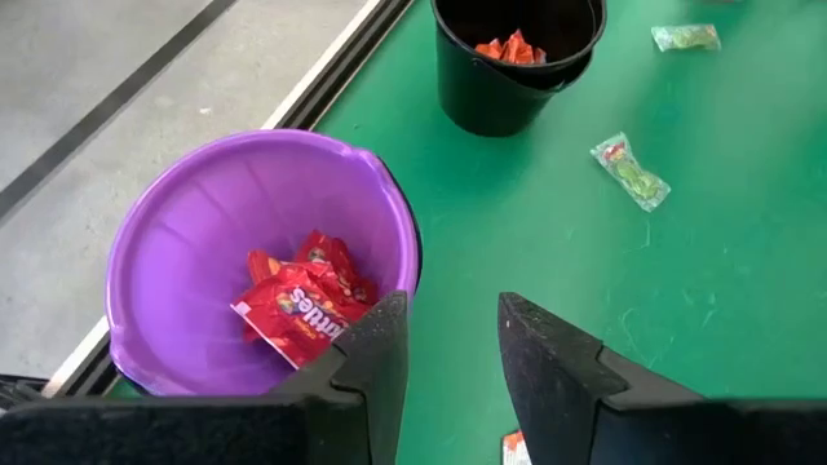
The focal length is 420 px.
Which is nearer to the fingers' tips: the purple cup at x=272, y=185 or the packet at x=644, y=186?
Answer:
The purple cup.
wrist camera vertical offset from the tool axis to the black cup at x=495, y=92
In mm, please.
Answer:
50 millimeters up.
Lateral shift needed to align the end effector with the black cup at x=495, y=92? In mm, please.
Answer:
54 millimeters right.
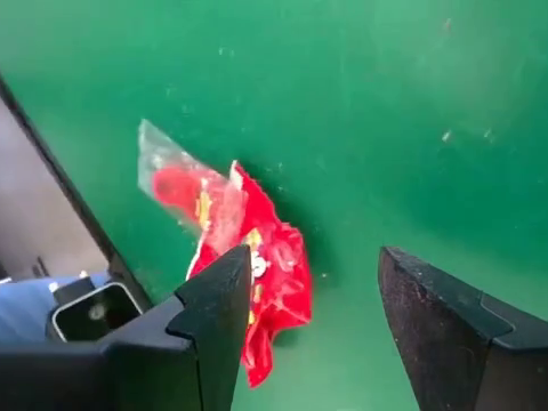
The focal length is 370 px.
Lateral shift needed to align the end effector with the red candy packet at x=226, y=206? In mm, please.
Answer:
37 millimeters left.
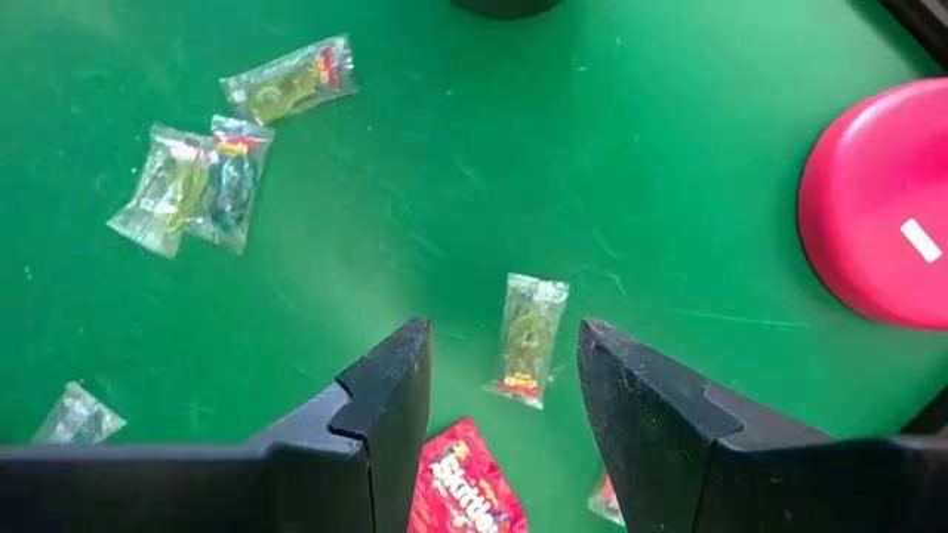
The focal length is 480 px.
Lateral shift needed to align the end effector with the red candy pack at x=465, y=502? In mm, please.
Answer:
14 millimeters left.
